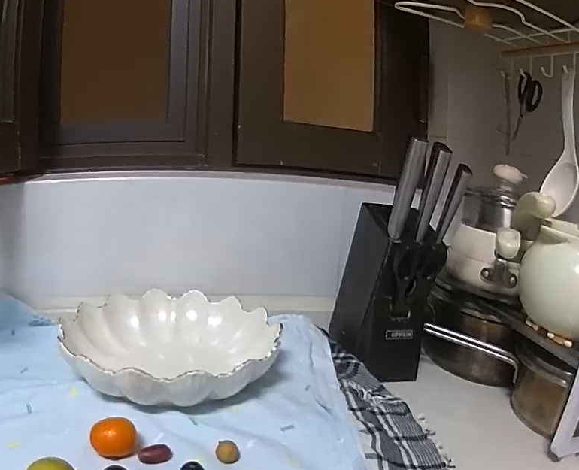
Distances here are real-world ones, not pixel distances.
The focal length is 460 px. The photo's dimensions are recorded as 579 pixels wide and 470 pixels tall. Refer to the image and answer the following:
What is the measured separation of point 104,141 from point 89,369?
478mm

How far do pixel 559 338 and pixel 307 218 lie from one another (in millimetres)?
419

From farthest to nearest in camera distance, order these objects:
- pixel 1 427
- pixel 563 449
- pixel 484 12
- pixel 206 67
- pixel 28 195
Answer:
pixel 206 67, pixel 28 195, pixel 484 12, pixel 563 449, pixel 1 427

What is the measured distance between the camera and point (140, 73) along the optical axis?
781 millimetres

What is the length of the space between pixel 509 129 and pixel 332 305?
0.434 m

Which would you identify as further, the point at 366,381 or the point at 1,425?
the point at 366,381

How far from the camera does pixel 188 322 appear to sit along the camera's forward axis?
0.667 metres

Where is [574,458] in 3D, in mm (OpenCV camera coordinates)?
(373, 242, 452)

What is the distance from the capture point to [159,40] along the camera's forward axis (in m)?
0.777

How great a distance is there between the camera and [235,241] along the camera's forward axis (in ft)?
2.365

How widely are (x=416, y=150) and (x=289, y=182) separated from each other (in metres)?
0.264

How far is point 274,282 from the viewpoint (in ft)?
2.466

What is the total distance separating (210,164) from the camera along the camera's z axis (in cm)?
75.7

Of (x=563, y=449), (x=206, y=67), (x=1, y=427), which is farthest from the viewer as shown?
(x=206, y=67)

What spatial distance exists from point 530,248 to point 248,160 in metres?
0.456

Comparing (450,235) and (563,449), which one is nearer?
(563,449)

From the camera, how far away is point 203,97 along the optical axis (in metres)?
0.788

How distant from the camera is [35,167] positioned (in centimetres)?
64.7

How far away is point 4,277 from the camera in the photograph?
629 millimetres

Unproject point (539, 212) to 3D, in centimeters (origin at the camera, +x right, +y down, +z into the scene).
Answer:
(29.6, -4.3, 49.5)

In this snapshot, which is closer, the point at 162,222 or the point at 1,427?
the point at 1,427

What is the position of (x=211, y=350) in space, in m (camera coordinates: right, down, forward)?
(-0.107, 0.160, 0.622)

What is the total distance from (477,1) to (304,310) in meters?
0.546
